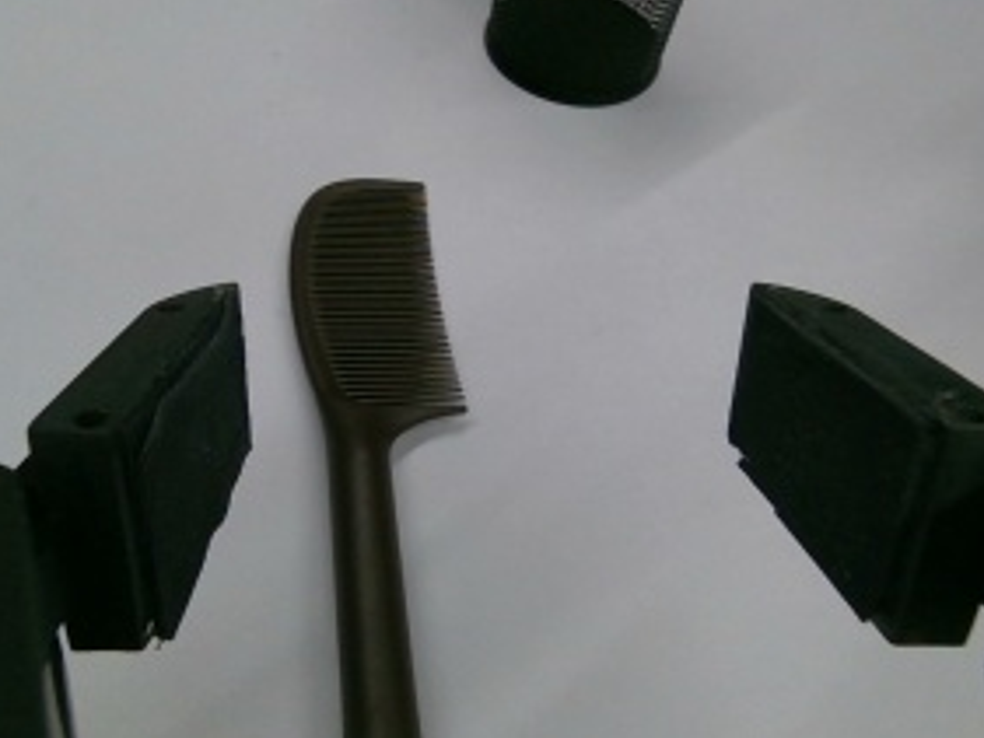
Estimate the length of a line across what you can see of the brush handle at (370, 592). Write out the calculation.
Physical size: about 1.6 cm
Edges: (337, 596), (399, 590)
Size in the image = sqrt((399 - 337)^2 + (596 - 590)^2) = 62 px
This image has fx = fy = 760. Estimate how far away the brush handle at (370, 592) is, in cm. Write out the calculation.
Depth = focal length * physical size / size in the image = 760 * 1.6 / 62 = 19.6 cm
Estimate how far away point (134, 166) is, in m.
0.293
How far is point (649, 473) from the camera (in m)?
0.242
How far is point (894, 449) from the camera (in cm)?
7.6
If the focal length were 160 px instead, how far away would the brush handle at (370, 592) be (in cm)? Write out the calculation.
Depth = focal length * physical size / size in the image = 160 * 1.6 / 62 = 4.1 cm
